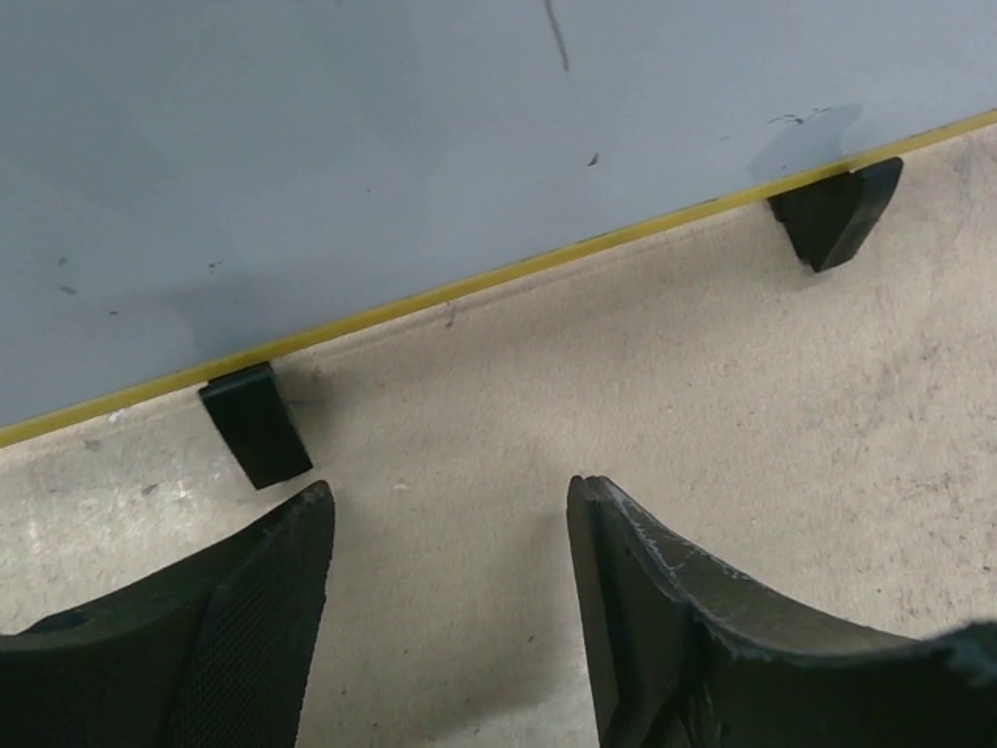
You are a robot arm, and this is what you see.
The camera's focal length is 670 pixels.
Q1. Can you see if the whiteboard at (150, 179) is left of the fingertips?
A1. yes

